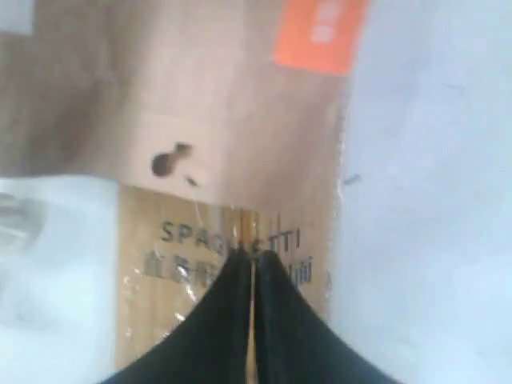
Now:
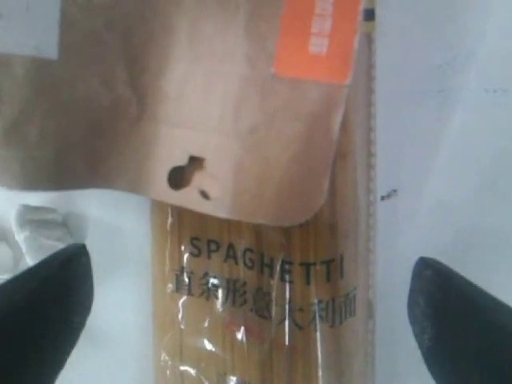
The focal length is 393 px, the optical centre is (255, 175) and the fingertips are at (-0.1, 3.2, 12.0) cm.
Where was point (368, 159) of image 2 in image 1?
[337, 145]
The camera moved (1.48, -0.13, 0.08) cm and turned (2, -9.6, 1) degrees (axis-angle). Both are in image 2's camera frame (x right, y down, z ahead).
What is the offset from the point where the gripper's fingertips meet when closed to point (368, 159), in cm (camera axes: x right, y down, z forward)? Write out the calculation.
In image 1: (337, 145)
Lens distortion: small
With the camera's turn undone = (337, 145) rotated by (-2, 9.6, -1) degrees = (408, 156)
Disparity in x = 408 - 368 = 40 px
Pixels from centre = 408 - 255 = 153 px
Depth = (focal length * move right - pixels from centre * move ahead) / disparity = (393 * 1.48 - 153 * 0.08) / 40 = (581.64 - 12.24) / 40 = 569.4 / 40 = 14.2 cm
Right of the camera = (x - centre x) * depth / focal length = (368 - 255) * 14.2 / 393 = 4.1 cm
Down from the camera = (y - centre y) * depth / focal length = (159 - 175) * 14.2 / 393 = -0.6 cm
From the fingertips = (right, down, depth) - fingertips = (4.1, -0.6, 14.2) - (-0.1, 3.2, 12.0) = (4.2, -3.8, 2.2) cm
Between the fingers? no
